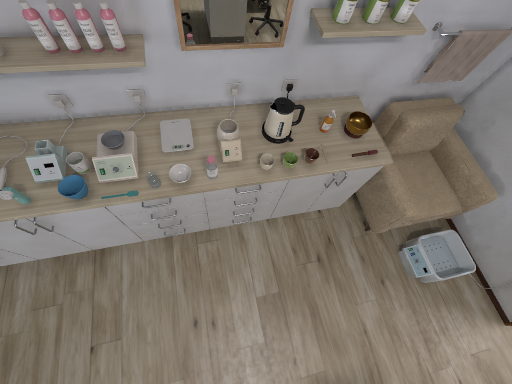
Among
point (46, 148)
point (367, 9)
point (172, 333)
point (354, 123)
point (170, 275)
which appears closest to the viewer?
point (367, 9)

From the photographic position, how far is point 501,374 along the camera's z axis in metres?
1.86

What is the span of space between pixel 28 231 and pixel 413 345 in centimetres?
260.5

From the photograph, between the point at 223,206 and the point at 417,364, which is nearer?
the point at 223,206

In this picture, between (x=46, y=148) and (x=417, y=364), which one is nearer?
(x=46, y=148)

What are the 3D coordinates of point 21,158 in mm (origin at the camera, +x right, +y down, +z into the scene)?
(-1180, -169, 1249)

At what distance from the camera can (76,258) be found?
1.87m

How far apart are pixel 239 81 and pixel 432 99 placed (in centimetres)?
153.0

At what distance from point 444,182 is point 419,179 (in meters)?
0.21

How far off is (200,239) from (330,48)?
5.266 ft

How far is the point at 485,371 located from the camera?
6.092 feet

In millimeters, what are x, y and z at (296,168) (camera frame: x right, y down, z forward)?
(231, -134, 1414)

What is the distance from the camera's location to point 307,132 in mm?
1538

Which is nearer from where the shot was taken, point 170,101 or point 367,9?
point 367,9

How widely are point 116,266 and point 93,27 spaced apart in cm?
157.8

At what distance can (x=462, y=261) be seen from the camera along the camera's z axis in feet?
6.87

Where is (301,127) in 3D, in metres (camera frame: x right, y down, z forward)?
(0.284, -0.403, 1.550)

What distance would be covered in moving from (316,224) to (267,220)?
0.44m

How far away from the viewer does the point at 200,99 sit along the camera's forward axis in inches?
57.75

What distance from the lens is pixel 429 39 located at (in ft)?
4.72

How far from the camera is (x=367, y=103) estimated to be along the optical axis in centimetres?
184.7

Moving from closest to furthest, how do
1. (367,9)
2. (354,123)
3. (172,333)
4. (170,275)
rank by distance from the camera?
(367,9) → (354,123) → (172,333) → (170,275)

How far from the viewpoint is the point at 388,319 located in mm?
1936
